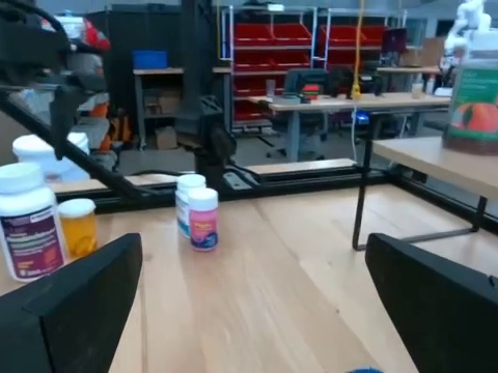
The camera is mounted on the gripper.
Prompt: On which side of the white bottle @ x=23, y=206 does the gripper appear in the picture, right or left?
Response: right

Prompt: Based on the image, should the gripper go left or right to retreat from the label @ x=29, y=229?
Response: right

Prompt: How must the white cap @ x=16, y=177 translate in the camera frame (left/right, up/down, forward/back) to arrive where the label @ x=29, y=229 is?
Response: 1cm right; 6cm down; 1cm forward

